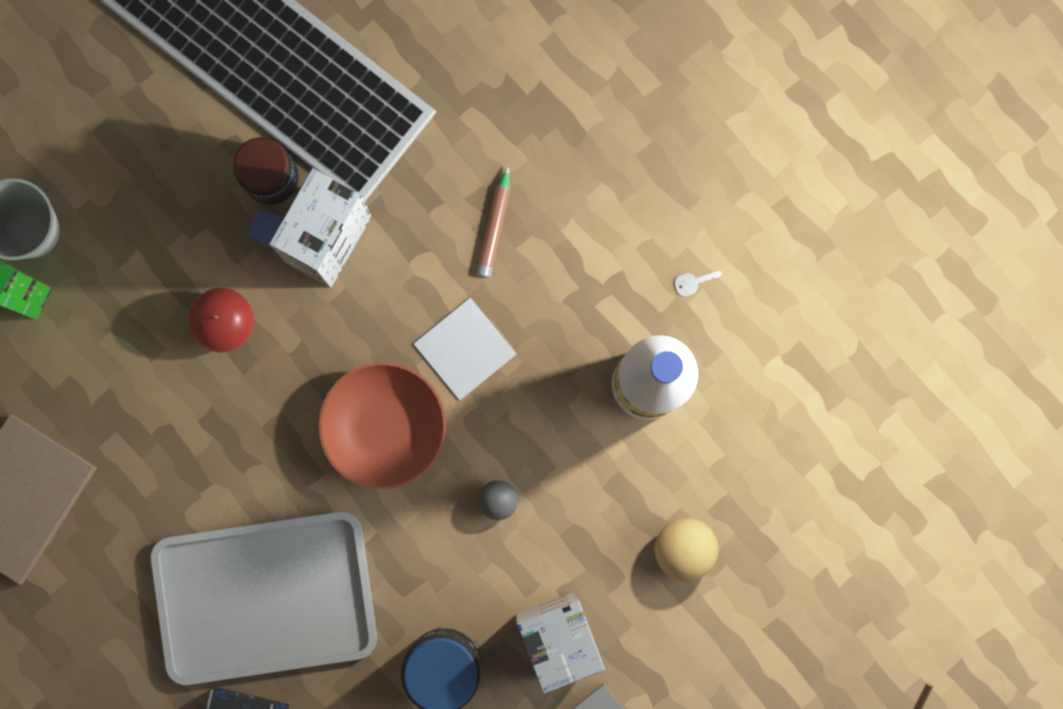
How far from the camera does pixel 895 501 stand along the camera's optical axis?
2.351 meters

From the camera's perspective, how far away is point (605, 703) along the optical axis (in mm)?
2309

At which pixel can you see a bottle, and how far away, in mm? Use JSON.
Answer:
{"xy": [654, 378], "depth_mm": 2071}

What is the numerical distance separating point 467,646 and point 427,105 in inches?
22.98

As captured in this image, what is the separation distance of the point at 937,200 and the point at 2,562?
1.071 meters

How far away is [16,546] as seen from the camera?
2.317 metres

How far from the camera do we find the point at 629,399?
218.1 centimetres

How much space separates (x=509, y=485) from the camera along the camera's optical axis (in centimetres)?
231.8

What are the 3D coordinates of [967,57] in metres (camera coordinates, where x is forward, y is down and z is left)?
(2.385, -0.323, -0.473)

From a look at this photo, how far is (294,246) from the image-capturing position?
2.198m

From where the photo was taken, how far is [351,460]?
2333mm

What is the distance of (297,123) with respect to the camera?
2358 mm

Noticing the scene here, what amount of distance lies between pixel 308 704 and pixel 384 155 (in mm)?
591

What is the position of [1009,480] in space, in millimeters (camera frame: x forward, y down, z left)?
(2354, 135, -513)

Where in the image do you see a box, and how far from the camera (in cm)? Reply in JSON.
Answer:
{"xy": [34, 493], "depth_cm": 232.1}

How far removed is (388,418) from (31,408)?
381mm
